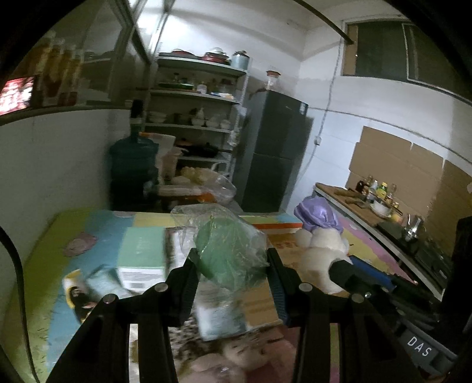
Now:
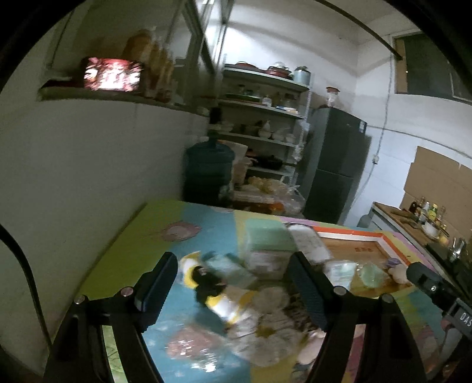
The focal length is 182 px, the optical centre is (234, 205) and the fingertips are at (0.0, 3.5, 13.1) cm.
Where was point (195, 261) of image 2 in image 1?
[71, 281]
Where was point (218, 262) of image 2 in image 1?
[97, 279]
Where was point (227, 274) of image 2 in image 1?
[102, 293]
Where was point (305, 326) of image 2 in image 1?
[183, 354]
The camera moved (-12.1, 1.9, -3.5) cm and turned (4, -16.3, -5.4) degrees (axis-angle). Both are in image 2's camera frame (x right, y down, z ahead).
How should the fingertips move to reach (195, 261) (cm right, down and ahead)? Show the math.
Match in image 1: (71, 281)
Lens distortion: too large to triangulate
Estimated depth ≈ 23.3 cm
Right of the camera ≈ -5.3 cm
Down from the camera ≈ 7.6 cm
From the fingertips = (right, down, depth) - fingertips = (-5.3, 7.6, 23.3) - (0.0, 3.5, 13.1) = (-5.3, 4.1, 10.2) cm
Would closing now pinch that exact spot? no
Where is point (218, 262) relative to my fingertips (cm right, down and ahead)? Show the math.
Match in image 1: (97, 279)
Lens distortion: too large to triangulate
Estimated depth ≈ 26.3 cm
Right of the camera ≈ -2.3 cm
Down from the camera ≈ 8.5 cm
From the fingertips = (right, down, depth) - fingertips = (-2.3, 8.5, 26.3) - (0.0, 3.5, 13.1) = (-2.3, 5.0, 13.2) cm
Would closing now pinch that exact spot? no
